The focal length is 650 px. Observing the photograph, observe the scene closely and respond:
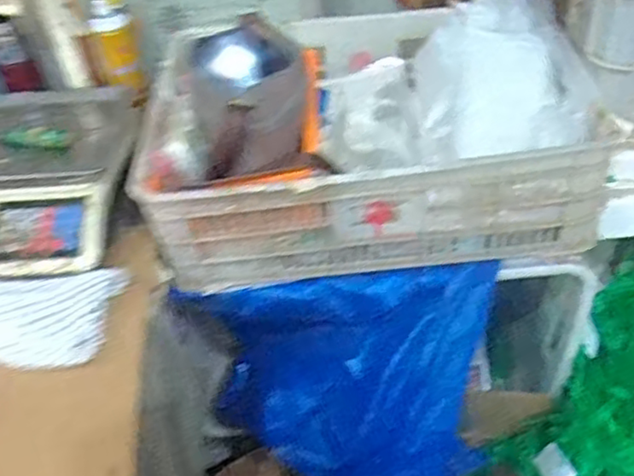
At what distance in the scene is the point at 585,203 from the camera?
82.9 centimetres

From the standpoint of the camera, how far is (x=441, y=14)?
1.010 meters

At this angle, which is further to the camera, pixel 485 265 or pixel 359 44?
pixel 359 44

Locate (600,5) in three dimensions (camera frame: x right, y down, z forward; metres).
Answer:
(0.358, -0.293, 0.826)

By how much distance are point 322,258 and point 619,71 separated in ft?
1.487

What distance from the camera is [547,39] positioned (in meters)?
0.922

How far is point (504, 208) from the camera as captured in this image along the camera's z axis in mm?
808

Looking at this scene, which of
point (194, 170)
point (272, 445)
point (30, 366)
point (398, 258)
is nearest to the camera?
point (30, 366)

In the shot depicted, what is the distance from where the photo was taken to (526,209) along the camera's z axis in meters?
0.812

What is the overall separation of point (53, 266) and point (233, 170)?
24.6 centimetres

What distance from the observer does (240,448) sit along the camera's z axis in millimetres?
1164

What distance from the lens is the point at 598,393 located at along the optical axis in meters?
0.932

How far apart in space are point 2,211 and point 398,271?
51.5 cm

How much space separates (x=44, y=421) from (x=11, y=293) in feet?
0.575

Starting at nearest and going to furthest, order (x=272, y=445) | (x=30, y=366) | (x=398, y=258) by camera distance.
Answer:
(x=30, y=366), (x=398, y=258), (x=272, y=445)

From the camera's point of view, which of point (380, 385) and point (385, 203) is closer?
point (385, 203)

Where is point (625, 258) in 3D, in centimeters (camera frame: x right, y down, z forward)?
(52.8, 3.6, 110.4)

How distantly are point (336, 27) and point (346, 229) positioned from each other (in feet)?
1.250

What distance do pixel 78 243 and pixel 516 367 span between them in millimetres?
774

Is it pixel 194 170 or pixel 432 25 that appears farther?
pixel 432 25

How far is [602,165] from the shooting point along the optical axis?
79.5 cm

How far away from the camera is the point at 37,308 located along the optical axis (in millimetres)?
746

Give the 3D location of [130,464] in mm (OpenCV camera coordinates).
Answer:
(-180, 218, 627)
